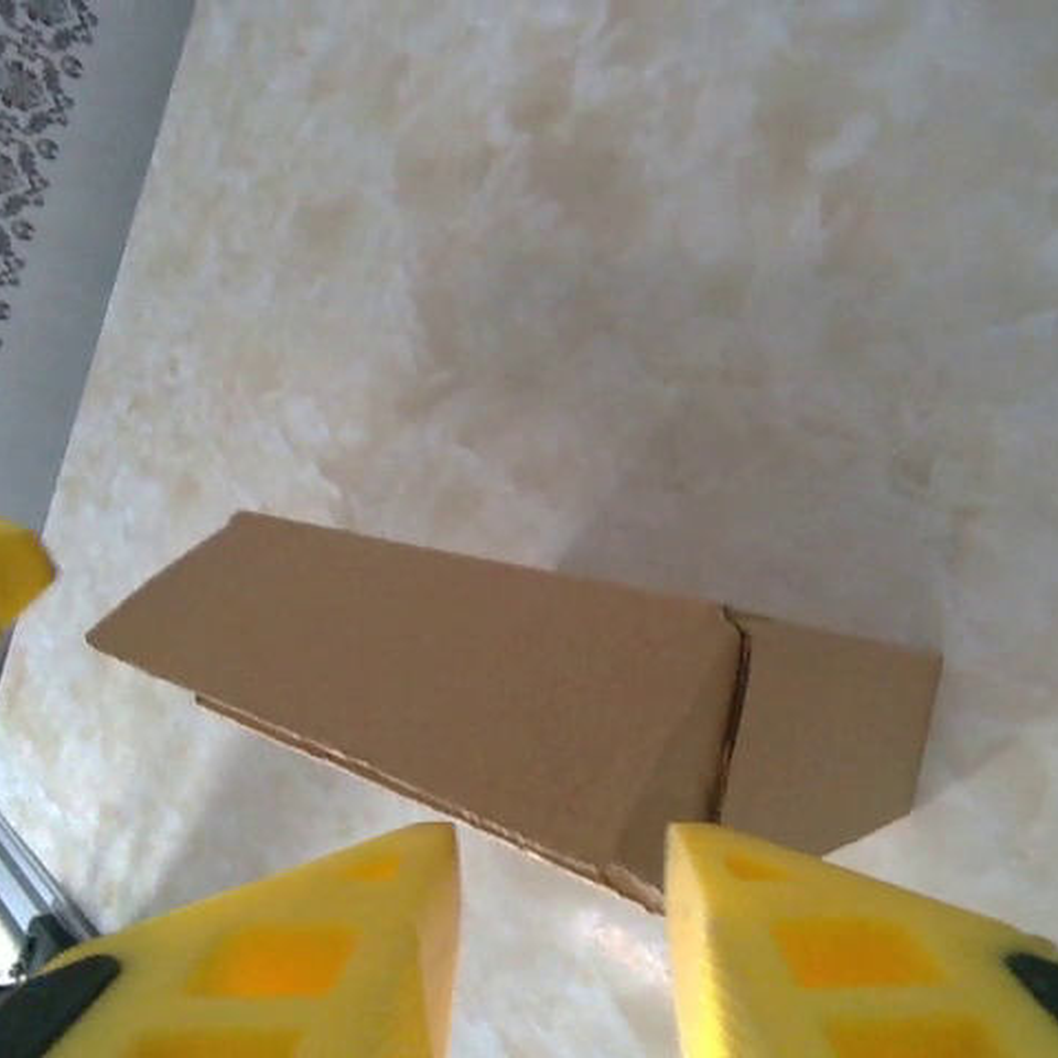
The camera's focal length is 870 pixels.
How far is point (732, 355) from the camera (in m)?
0.323
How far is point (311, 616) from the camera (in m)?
0.191
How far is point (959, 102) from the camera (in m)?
0.287
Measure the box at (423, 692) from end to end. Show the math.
Actual size ≈ 22.8 cm
Edges: (109, 617), (906, 808)
Size in pixels = √((906 - 109)² + (808 - 617)²) = 820 px
